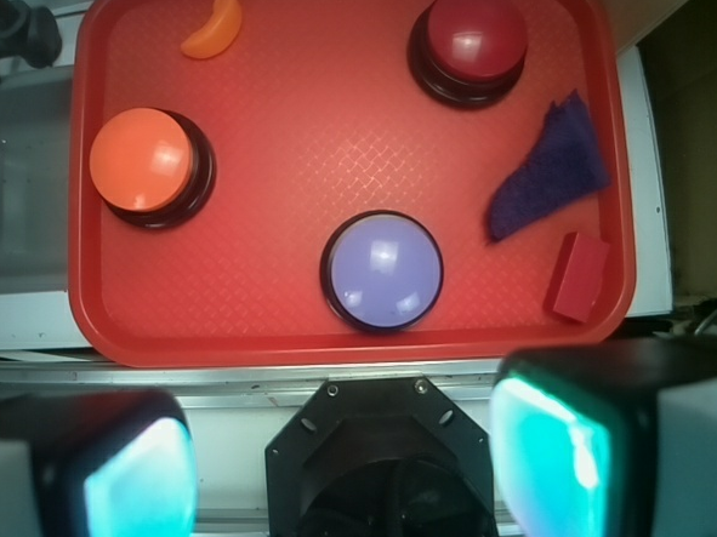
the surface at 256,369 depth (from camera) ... 27.9 centimetres
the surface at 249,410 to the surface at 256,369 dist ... 3.1 centimetres
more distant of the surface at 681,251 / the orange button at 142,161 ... the surface at 681,251
